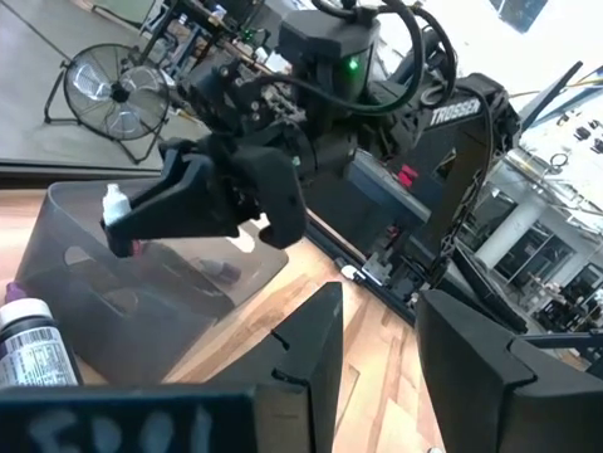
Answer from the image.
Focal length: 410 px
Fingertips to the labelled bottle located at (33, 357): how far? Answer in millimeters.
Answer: 200
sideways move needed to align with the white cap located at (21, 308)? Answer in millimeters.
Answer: left: 192
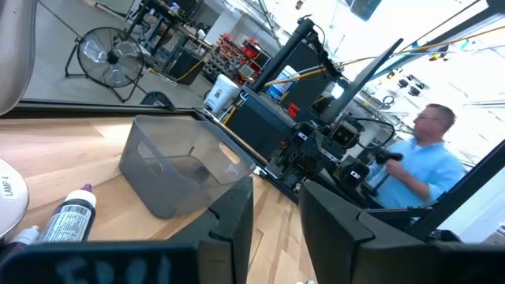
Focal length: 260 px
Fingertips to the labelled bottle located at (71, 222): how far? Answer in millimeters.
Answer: 202
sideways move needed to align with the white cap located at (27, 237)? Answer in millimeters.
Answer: left: 189
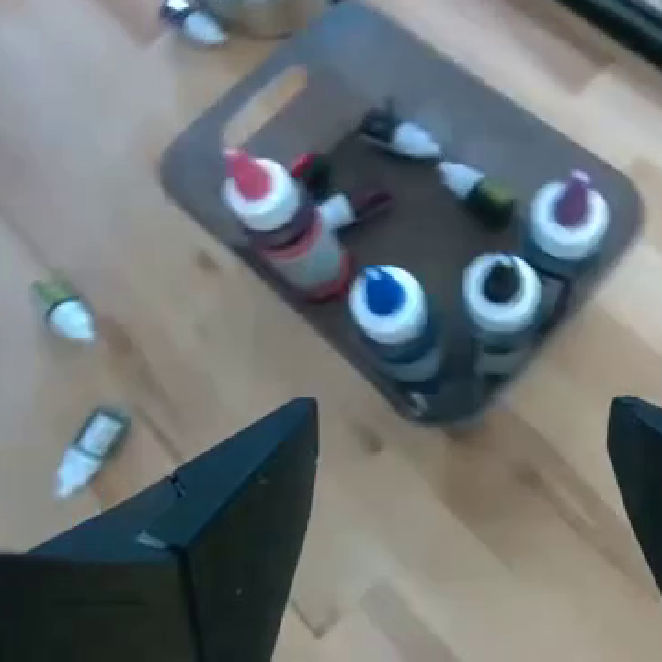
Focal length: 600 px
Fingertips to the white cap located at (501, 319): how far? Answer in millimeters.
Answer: 118
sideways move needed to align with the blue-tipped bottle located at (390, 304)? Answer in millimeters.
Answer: left: 22
